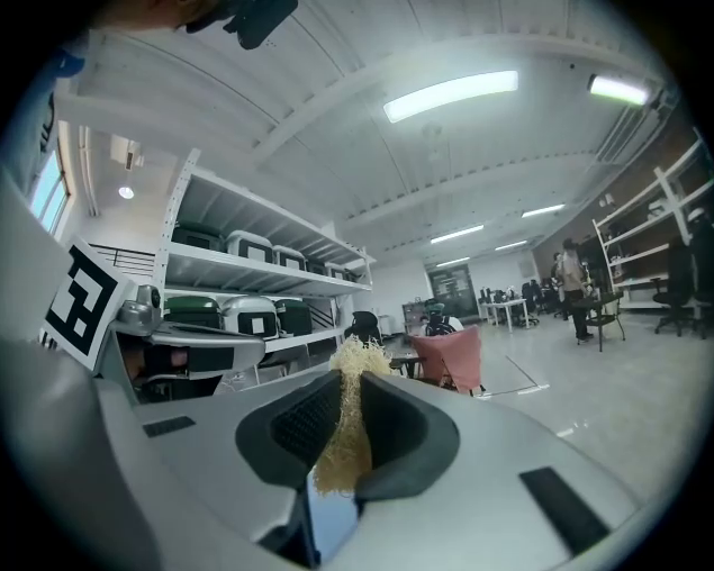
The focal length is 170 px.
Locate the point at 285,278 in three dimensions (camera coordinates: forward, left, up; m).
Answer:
(1.103, 0.488, 0.051)

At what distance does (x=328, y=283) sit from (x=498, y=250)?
19.420ft

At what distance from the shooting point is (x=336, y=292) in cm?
200.5

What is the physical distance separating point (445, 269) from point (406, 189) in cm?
377.1

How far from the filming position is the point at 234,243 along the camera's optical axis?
803 mm

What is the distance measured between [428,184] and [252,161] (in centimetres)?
240.3

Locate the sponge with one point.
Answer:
[345,429]

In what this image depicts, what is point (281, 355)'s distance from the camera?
1711 millimetres

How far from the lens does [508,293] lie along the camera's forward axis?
13.161 ft

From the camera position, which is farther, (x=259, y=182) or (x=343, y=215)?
(x=343, y=215)

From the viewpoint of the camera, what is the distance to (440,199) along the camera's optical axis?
8.386 feet

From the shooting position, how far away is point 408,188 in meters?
2.395

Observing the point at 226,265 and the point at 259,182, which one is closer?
the point at 226,265

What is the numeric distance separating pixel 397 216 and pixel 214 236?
3036 mm

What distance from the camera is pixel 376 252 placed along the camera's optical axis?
4.703 m

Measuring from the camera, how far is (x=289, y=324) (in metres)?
1.018

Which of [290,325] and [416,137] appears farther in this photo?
[416,137]

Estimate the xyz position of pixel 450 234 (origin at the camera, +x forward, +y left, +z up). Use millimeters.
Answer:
(3324, -1994, 1098)
